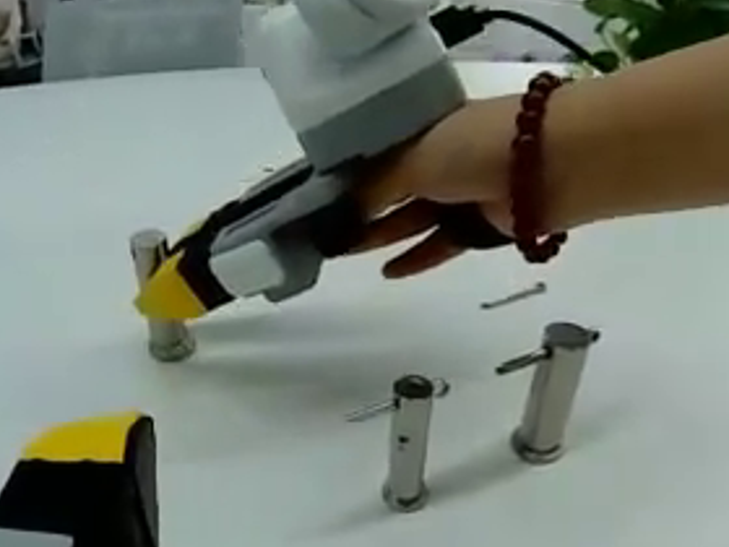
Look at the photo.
When you look at this picture and think about how far things are from the camera, which would you say is nearer, the loose cotter pin at (514, 298) or point (84, 347)?
Options: the loose cotter pin at (514, 298) | point (84, 347)
point (84, 347)
Give me the depth of point (443, 295).
Options: 17.8 cm | 34.9 cm
34.9 cm
camera to point (50, 264) distance pls
Options: 73.0 cm | 35.2 cm
35.2 cm
Say the depth of point (691, 522).
Options: 62.5 cm | 18.9 cm | 41.9 cm | 28.1 cm
18.9 cm
Which would the camera see as farther away: point (300, 131) or point (269, 329)?
Options: point (269, 329) | point (300, 131)
point (269, 329)
I'd like the distance from the camera to point (717, 105).
Options: 4.6 cm | 23.0 cm | 7.9 cm | 13.5 cm
13.5 cm
